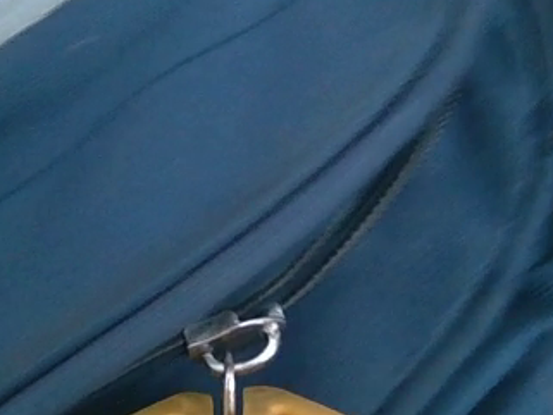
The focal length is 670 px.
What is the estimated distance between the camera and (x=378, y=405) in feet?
0.408

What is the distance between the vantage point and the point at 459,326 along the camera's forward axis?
133mm

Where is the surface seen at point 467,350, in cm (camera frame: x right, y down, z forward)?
(3.6, 2.7, 13.2)

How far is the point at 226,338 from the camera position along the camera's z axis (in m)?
0.099

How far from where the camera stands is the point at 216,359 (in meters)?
0.098

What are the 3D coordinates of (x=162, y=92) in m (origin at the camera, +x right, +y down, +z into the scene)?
(-0.015, -0.015, 0.087)

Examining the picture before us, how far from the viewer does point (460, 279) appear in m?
0.134

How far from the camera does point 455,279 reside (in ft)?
0.438

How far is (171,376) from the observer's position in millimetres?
105

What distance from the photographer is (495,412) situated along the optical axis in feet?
0.458

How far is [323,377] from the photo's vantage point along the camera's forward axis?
12.1cm

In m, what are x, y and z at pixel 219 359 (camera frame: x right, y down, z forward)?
(-0.008, 0.022, 0.099)
